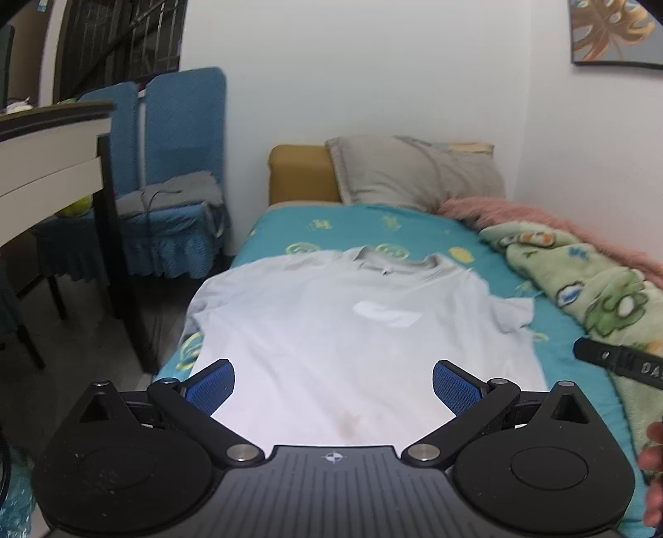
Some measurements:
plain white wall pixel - 373,74
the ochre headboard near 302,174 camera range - 103.5 centimeters
